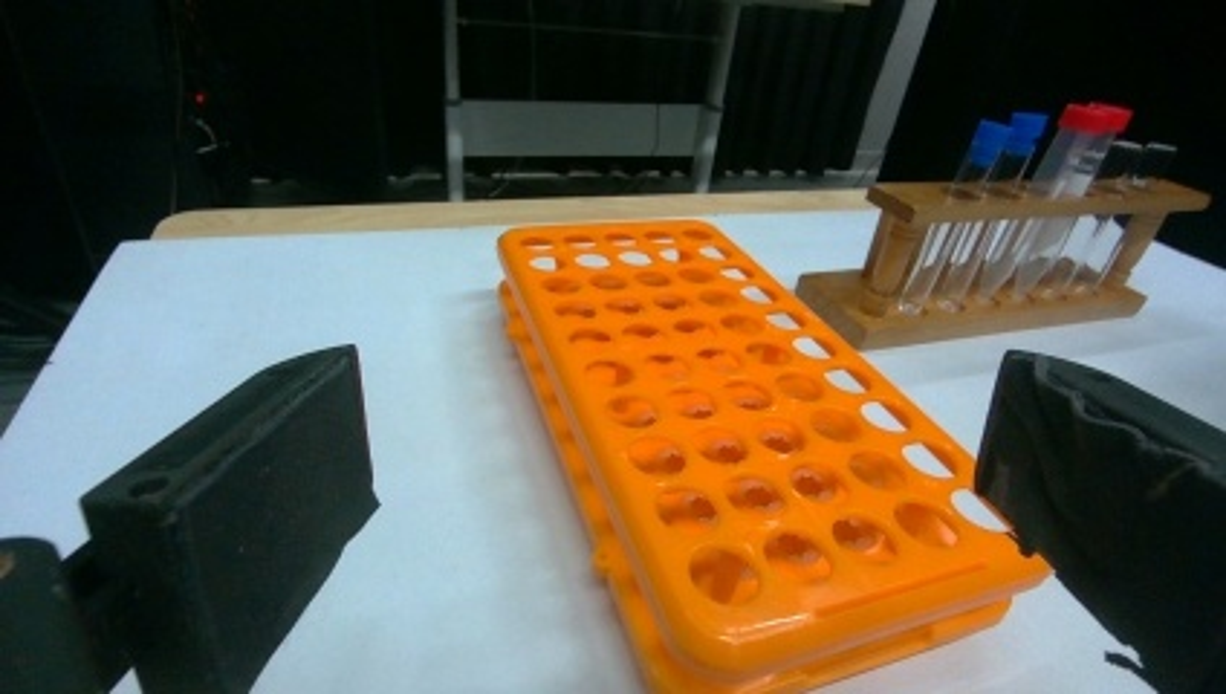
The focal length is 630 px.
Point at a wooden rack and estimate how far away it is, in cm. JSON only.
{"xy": [848, 296], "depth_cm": 37.8}
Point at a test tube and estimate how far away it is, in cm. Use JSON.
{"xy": [990, 137], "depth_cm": 31.9}
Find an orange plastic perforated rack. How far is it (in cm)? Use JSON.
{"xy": [802, 559], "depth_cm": 17.5}
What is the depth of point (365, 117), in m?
1.541
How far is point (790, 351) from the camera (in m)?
0.256
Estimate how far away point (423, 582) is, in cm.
20.7
